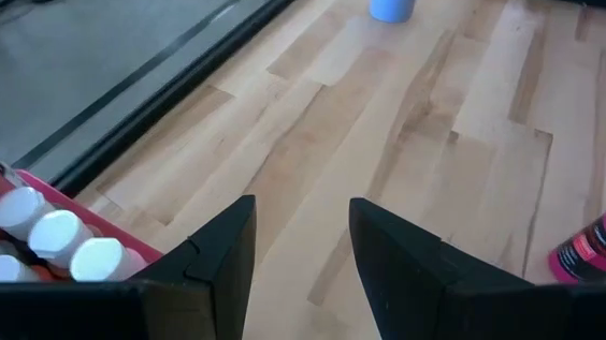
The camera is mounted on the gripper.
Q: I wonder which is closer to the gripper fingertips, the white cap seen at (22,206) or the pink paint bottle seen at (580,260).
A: the white cap
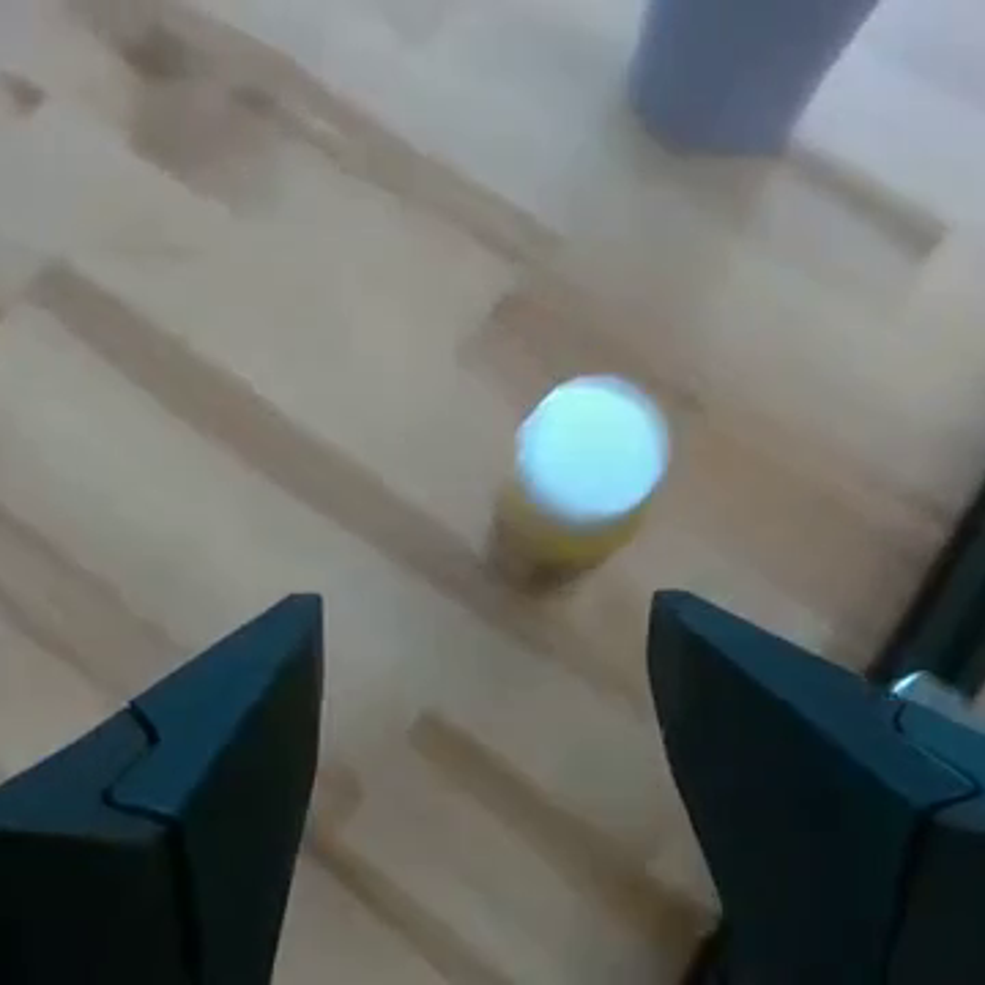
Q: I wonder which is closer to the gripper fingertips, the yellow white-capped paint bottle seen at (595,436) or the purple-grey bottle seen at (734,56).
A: the yellow white-capped paint bottle
